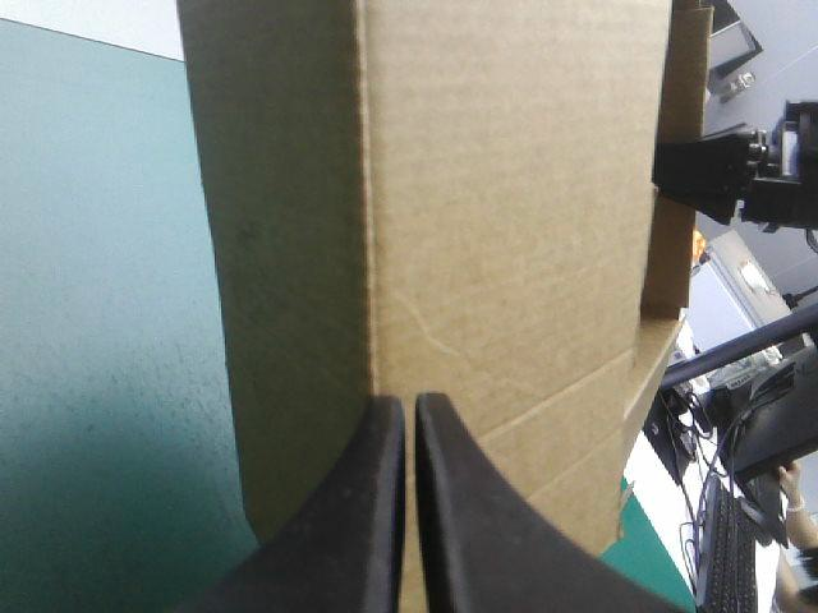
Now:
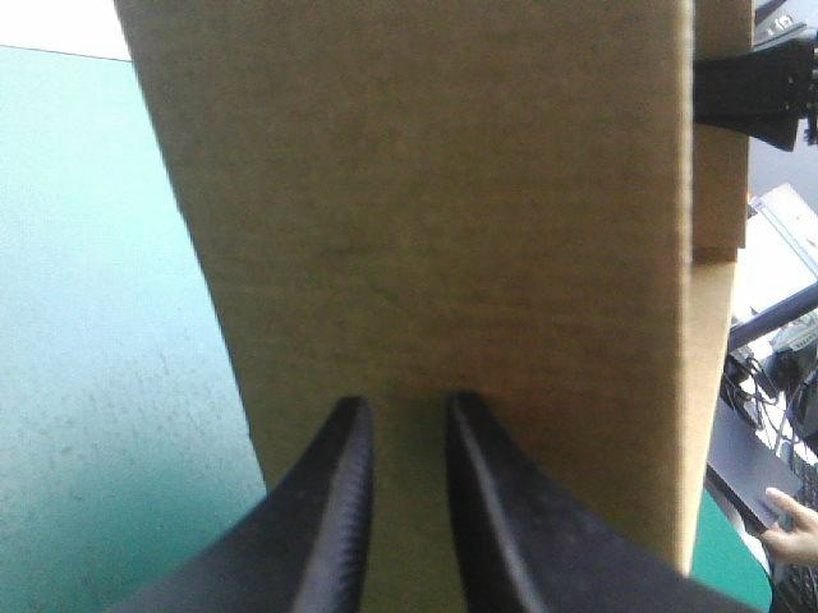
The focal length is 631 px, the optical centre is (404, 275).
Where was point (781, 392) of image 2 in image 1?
[714, 427]
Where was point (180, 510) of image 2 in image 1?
[189, 492]
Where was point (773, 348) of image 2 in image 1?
[711, 385]
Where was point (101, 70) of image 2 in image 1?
[131, 62]
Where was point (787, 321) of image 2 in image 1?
[726, 362]
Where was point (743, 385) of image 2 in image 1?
[681, 417]
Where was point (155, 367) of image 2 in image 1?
[171, 355]
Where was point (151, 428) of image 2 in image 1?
[166, 413]
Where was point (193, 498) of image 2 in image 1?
[200, 482]
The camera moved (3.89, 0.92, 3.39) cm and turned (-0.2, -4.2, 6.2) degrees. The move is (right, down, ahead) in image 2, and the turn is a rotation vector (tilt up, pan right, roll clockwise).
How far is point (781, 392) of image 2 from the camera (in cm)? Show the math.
In image 1: (714, 427)
Lens distortion: small
Corrected for the turn = (714, 427) rotated by (0.2, 4.2, -6.2) degrees = (789, 393)
Shift in x = 789 - 781 = 8 px, too small to triangulate
Estimated depth ≈ 140.8 cm
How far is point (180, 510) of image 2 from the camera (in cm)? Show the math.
In image 1: (189, 492)
Lens distortion: small
Corrected for the turn = (189, 492) rotated by (0.2, 4.2, -6.2) degrees = (263, 504)
Shift in x = 263 - 180 = 83 px
Pixels from centre = 263 - 404 = -141 px
Depth = (focal length * move right - pixels from centre * move ahead) / shift = (631 * 3.89 - (-141) * 3.39) / 83 = (2454.59 - (-477.99)) / 83 = 2932.58 / 83 = 35.3 cm
